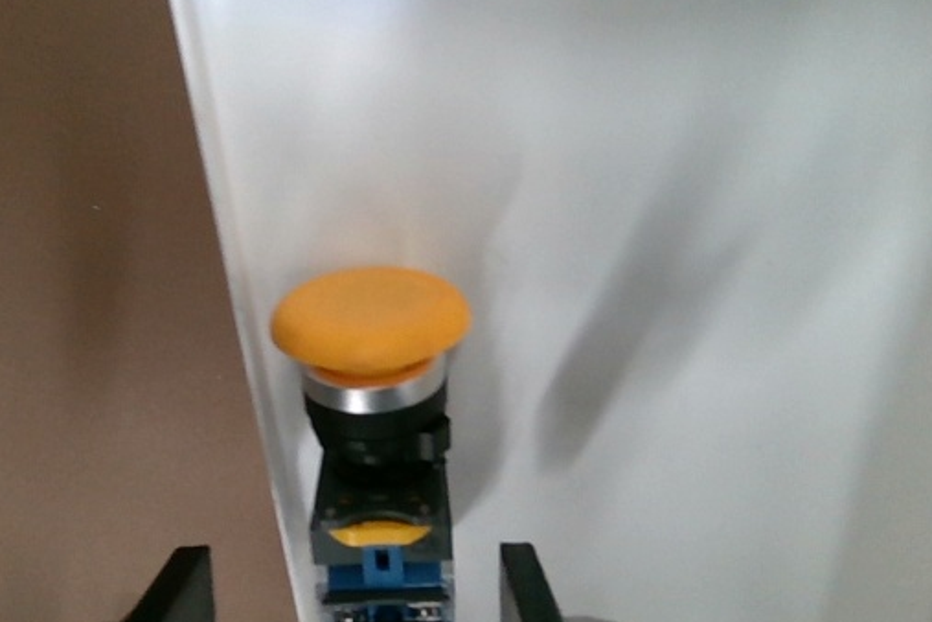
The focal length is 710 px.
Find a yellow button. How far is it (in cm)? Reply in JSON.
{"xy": [366, 324], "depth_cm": 14.5}
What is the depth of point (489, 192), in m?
0.16
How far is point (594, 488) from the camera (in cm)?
19.6
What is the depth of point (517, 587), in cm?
13.3
